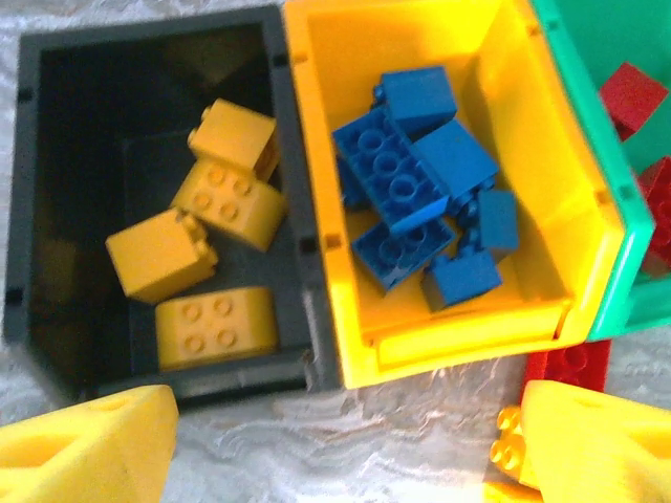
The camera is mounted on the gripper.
(1) Starting from the middle of the photo, should the arm slide right or left to avoid the green bin at (x=603, y=136)?
Solution: left
(2) If the camera turned away from the yellow bin at (x=545, y=178) by mistake, from which edge of the view would the yellow bin at (x=545, y=178) leave, right or left?
Solution: right
